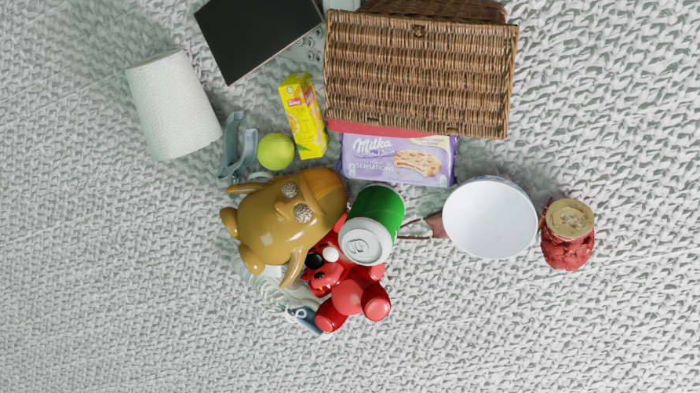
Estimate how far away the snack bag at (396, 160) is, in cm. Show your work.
Opposite edges: (338, 158), (454, 163)
Physical size ≈ 18.7 cm
Size in the image = √((454 - 338)² + (163 - 158)²) = 116 px
Focal length ≈ 720 px
Depth = focal length · physical size / size in the image = 720 · 18.7 / 116 = 116.1 cm
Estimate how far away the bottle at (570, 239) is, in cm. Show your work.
Opposite edges: (566, 197), (566, 270)
Physical size ≈ 11.3 cm
Size in the image = 270 - 197 = 73 px
Depth = focal length · physical size / size in the image = 720 · 11.3 / 73 = 111.5 cm
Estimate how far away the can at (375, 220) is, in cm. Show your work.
Opposite edges: (390, 187), (353, 262)
Physical size ≈ 13.8 cm
Size in the image = √((390 - 353)² + (262 - 187)²) = 84 px
Depth = focal length · physical size / size in the image = 720 · 13.8 / 84 = 118.3 cm
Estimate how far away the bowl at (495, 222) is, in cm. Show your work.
Opposite edges: (442, 217), (538, 217)
Physical size ≈ 15.3 cm
Size in the image = 538 - 442 = 96 px
Depth = focal length · physical size / size in the image = 720 · 15.3 / 96 = 114.8 cm
